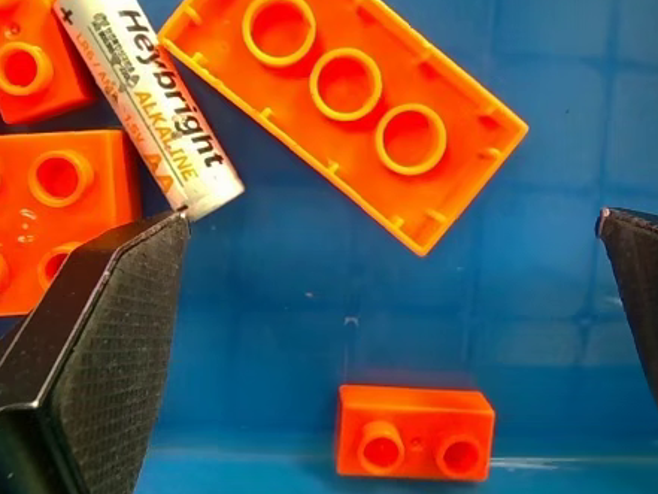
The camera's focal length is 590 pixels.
How much is the width of the single small brick near (415, 429) in inches?
Answer: 0.7
Actual length of the single small brick near (415, 429), please. (in inches)
Answer: 1.3
How far back from the lens is the single small brick near (415, 429) in inches?
Answer: 4.8
Checking: how far is the long three-stud brick near (343, 96) from my camera right now in inches?
Answer: 4.5
